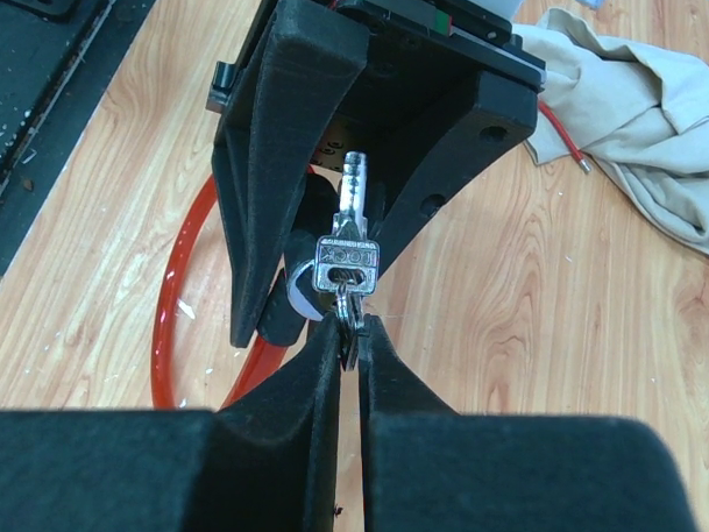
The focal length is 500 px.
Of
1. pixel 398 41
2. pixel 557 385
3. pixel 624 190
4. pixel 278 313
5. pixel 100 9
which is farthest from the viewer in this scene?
pixel 624 190

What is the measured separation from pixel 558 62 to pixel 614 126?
0.267ft

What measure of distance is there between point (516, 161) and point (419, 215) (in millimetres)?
337

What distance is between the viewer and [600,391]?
1.329 ft

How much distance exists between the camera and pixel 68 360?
33.1cm

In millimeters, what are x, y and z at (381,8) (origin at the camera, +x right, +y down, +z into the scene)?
(6, -60, 116)

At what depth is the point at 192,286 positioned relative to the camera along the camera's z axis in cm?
36.3

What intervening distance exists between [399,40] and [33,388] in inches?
12.65

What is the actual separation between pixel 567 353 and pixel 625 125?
0.723 feet

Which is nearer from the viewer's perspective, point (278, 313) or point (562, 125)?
point (278, 313)

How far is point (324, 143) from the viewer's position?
0.179 metres

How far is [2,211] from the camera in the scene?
0.359 meters

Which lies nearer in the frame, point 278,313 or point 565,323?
point 278,313

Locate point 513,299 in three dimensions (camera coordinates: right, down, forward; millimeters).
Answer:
(134, 28, 415)

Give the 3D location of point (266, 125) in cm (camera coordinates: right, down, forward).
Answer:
(-2.3, -3.7, 13.2)

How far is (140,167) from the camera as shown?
0.384 meters

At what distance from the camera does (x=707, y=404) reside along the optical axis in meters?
0.422

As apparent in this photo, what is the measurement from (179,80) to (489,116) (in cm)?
35.5

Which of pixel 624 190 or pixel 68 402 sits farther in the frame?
pixel 624 190

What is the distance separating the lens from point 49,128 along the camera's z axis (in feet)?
1.257

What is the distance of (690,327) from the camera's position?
44.5 cm

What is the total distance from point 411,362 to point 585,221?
221 mm

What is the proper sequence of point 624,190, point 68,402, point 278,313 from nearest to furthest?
point 278,313
point 68,402
point 624,190
